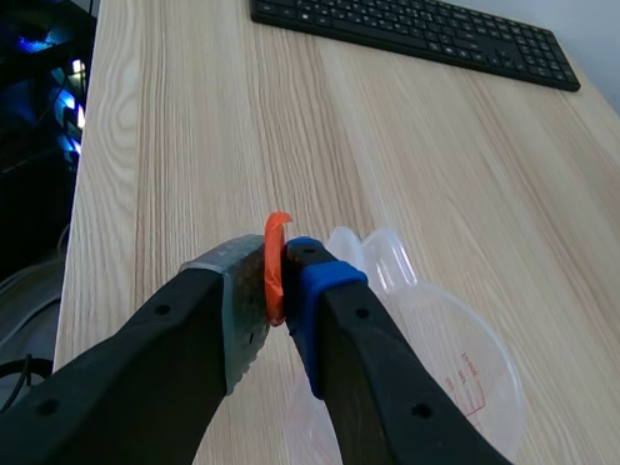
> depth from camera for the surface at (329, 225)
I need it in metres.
The surface at (329, 225) is at a depth of 0.347 m.
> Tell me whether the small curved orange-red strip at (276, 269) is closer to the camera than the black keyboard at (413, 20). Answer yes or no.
yes
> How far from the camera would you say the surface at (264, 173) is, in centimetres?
The distance between the lens and the surface at (264, 173) is 36.1 cm.
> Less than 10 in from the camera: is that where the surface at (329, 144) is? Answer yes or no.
no
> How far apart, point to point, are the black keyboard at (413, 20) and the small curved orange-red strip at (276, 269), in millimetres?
The estimated distance from the small curved orange-red strip at (276, 269) to the black keyboard at (413, 20) is 522 mm.
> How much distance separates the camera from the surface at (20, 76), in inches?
The distance from the camera to the surface at (20, 76) is 29.4 in.
